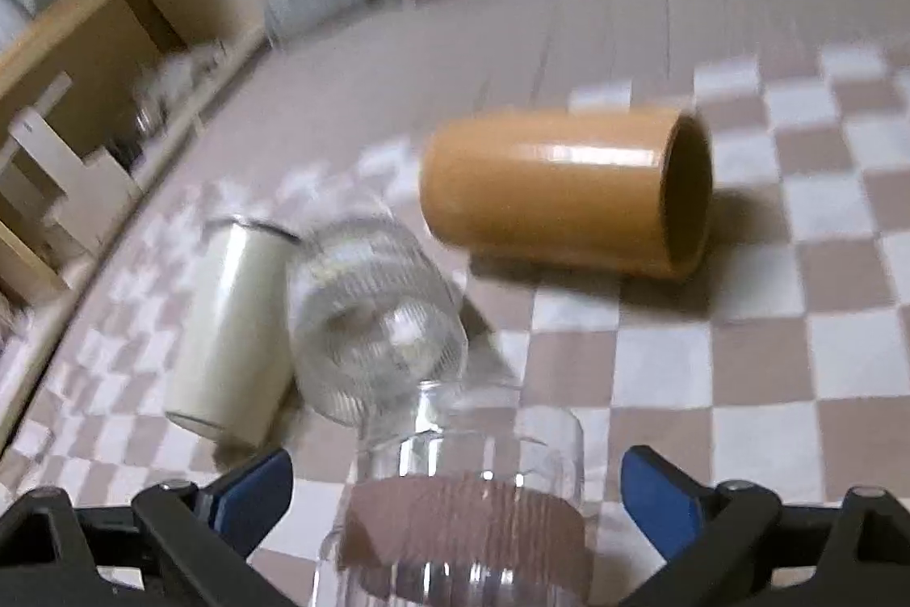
In this photo, the way the orange cup must go, left or right, to reach the brown-and-white checkered cloth at (886, 314) is right.
Sliding the brown-and-white checkered cloth at (886, 314) over to the orange cup would move it in the image in this vertical direction: up.
